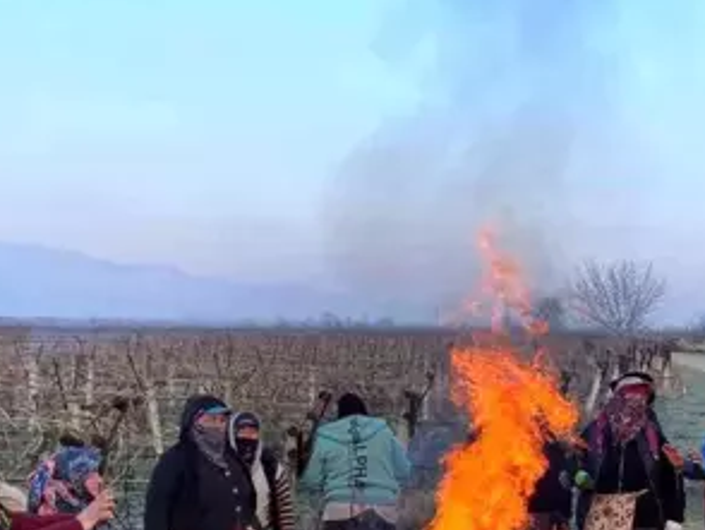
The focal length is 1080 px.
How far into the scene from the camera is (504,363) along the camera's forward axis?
7340 mm

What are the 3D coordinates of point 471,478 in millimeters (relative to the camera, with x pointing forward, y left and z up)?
(6755, -753, -1352)

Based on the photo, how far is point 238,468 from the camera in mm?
6606

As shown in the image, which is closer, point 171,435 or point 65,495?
point 65,495

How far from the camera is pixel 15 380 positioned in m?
27.4

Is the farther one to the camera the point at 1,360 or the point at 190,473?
the point at 1,360

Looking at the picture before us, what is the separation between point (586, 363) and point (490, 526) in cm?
2213

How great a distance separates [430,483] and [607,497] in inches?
287

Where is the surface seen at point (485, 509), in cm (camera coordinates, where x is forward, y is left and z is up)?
(657, -82, -151)

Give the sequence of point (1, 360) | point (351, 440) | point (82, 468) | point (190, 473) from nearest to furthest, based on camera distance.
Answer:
point (82, 468) → point (190, 473) → point (351, 440) → point (1, 360)

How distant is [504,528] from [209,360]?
27.9 metres

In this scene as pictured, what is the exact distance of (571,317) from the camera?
9.43 metres

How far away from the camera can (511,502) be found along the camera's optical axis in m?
6.72

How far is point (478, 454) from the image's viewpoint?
271 inches

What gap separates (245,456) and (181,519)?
3.19 feet

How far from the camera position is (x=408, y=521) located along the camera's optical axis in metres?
12.1

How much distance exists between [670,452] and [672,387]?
95.5ft

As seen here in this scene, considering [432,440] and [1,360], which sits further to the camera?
[1,360]

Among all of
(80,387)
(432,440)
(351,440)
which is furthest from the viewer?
(80,387)

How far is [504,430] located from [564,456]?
59 centimetres

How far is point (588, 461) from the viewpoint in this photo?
7.15 metres

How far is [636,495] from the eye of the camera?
690 cm

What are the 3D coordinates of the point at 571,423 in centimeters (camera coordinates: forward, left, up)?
(769, -159, -115)
